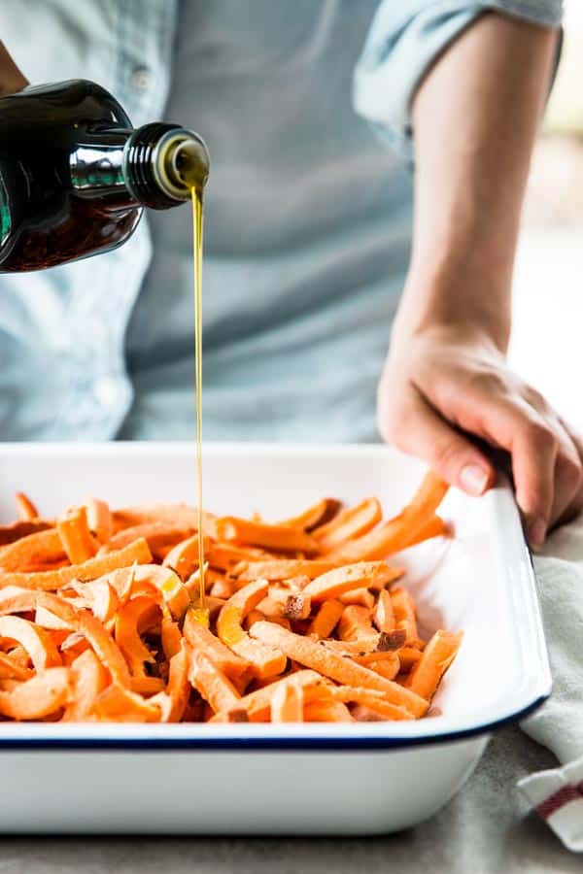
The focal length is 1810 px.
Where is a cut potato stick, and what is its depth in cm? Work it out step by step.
Location: (334, 665)
Opposite edges: (253, 626), (426, 708)
Size in pixels = √((426 - 253)² + (708 - 626)²) = 191 px
Actual size ≈ 8.0 cm
Distance = focal length × actual size / size in pixels = 1810 × 8.0 / 191 = 75.8 cm
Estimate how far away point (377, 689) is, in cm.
75.2
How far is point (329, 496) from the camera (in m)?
0.986
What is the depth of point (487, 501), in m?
0.903
